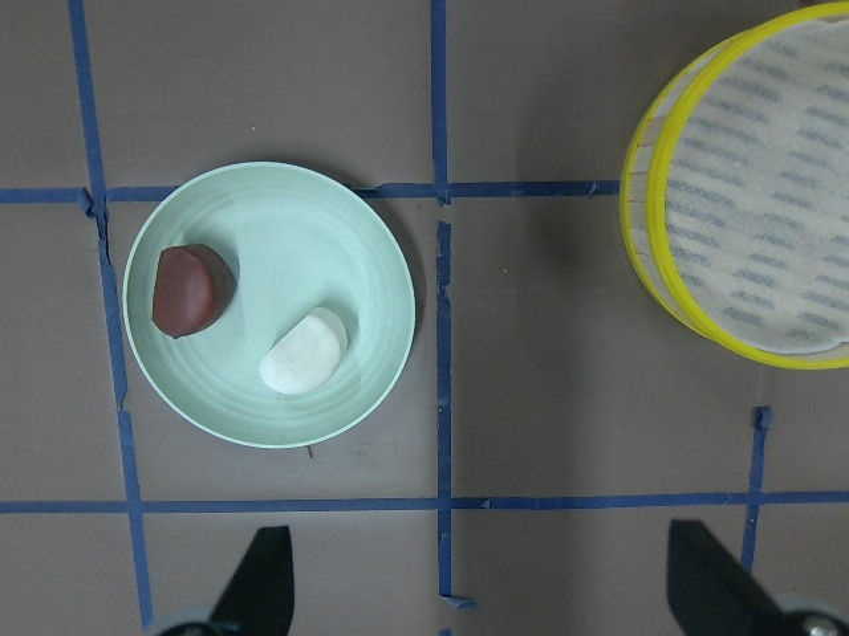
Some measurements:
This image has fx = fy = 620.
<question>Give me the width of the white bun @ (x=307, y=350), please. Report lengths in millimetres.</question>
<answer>41 mm</answer>
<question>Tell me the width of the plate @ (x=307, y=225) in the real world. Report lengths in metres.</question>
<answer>I'd put it at 0.198 m.</answer>
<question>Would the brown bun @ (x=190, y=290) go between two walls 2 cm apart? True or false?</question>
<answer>False.</answer>
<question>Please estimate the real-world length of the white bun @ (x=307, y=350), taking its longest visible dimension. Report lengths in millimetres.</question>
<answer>It measures roughly 64 mm.</answer>
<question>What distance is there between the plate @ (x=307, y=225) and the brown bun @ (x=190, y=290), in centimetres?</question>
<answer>8.9 cm</answer>
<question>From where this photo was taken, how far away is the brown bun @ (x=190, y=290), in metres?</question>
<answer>The depth is 0.404 m.</answer>
